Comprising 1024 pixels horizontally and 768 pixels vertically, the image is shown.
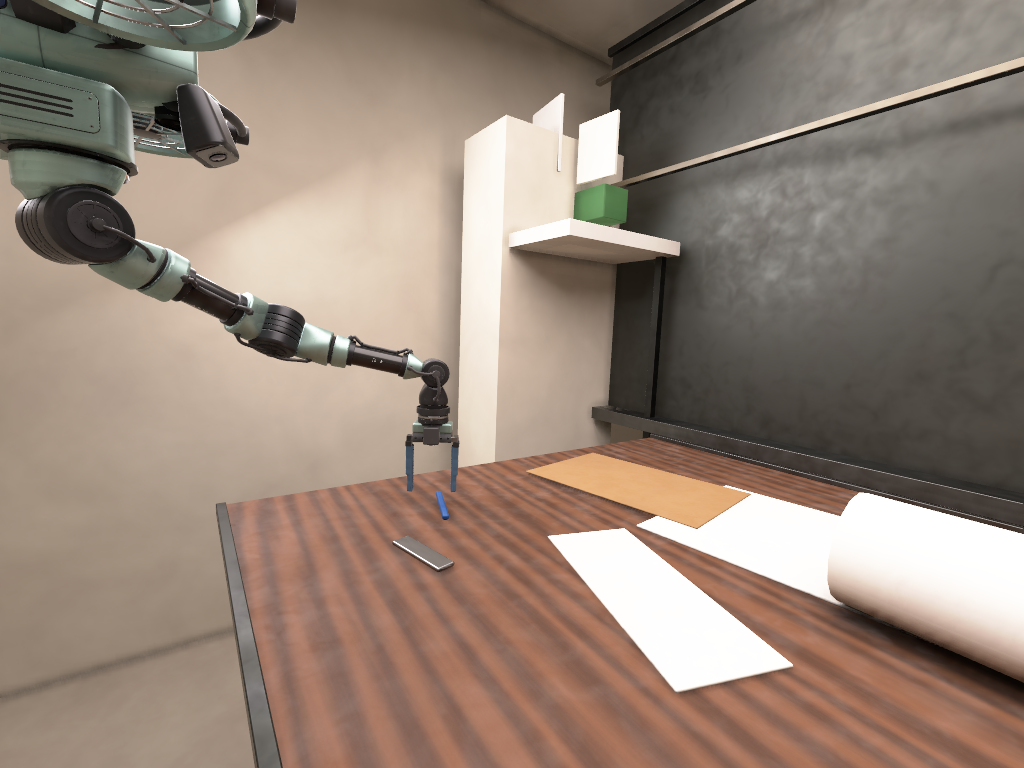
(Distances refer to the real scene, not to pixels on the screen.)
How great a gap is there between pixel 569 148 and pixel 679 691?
5.915ft

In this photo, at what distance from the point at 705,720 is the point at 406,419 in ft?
5.619

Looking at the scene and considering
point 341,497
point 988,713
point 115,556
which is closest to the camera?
point 988,713

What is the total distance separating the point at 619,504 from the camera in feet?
3.392

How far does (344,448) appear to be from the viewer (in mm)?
1897

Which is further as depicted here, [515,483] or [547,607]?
[515,483]

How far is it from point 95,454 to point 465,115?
1.858 m

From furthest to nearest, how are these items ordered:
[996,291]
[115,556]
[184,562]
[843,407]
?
[184,562], [115,556], [843,407], [996,291]

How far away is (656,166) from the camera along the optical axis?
6.034 feet

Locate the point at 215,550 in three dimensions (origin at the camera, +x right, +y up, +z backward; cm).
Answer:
(-106.7, -59.9, -167.7)

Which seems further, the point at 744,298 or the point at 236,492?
the point at 236,492

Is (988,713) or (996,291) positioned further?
(996,291)

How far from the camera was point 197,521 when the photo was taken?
163.5cm

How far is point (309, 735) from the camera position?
429 millimetres

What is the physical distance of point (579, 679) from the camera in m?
0.511

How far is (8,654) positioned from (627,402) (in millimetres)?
2221

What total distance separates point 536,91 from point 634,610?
2.319 meters

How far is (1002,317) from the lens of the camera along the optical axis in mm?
1075

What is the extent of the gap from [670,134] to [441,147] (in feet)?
3.044

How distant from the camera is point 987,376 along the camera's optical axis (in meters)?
1.099

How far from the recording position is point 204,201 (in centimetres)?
153.8

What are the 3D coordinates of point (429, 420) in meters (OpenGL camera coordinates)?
(-0.169, -0.075, -0.953)

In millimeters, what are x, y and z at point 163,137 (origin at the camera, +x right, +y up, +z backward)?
(-625, 442, -837)
